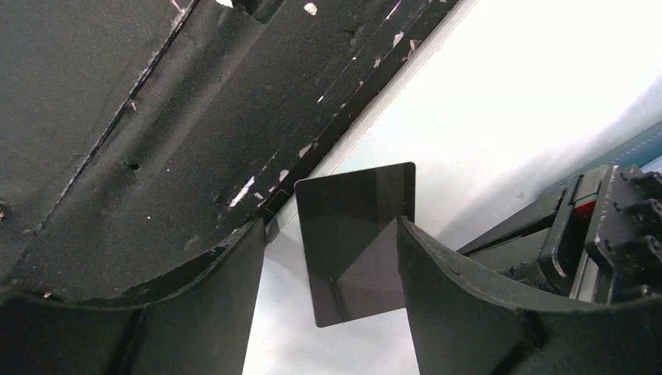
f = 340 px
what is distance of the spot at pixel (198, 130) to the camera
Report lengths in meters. 0.12 m
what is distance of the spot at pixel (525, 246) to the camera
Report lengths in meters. 0.11 m
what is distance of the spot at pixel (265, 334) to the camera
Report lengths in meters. 0.17 m
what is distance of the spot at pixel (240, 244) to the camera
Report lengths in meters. 0.11 m
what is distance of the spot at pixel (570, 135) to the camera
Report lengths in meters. 0.16 m
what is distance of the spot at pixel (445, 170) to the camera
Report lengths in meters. 0.15 m
